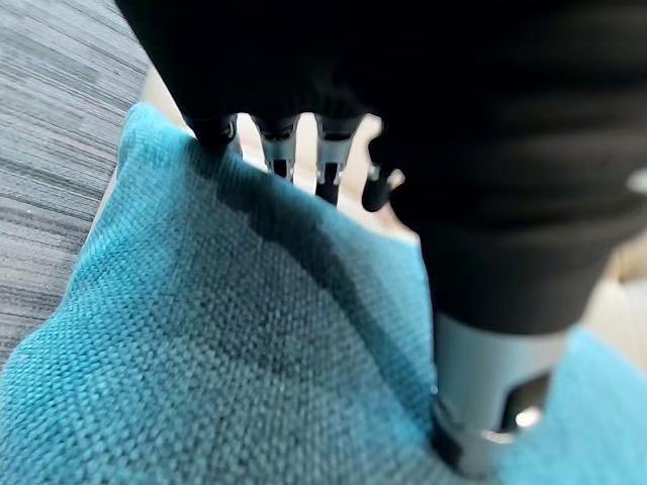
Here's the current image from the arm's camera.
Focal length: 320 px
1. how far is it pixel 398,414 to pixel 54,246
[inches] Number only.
24.1
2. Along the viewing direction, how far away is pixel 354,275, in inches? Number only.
4.1
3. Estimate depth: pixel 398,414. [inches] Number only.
3.1
